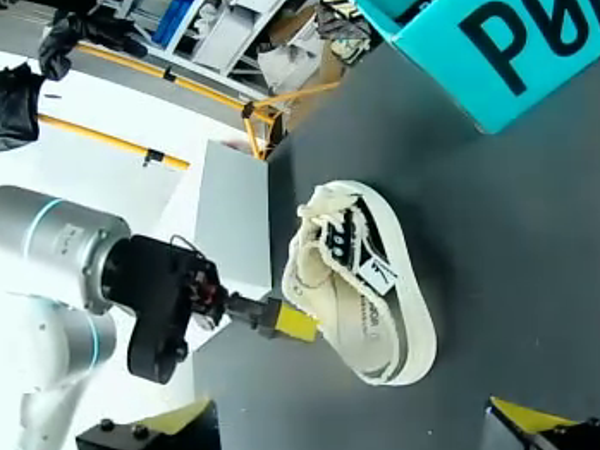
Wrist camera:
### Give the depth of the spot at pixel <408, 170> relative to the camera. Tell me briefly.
It's roughly 408 millimeters from the lens.

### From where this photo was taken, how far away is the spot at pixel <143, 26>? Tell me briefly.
Around 2176 millimeters.

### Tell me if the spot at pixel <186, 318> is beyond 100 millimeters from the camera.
yes

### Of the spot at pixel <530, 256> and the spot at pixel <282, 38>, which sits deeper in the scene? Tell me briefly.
The spot at pixel <282, 38> is deeper.

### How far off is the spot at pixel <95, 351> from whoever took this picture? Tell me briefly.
Around 339 millimeters.

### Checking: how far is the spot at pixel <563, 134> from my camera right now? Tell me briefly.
That's 255 millimeters.

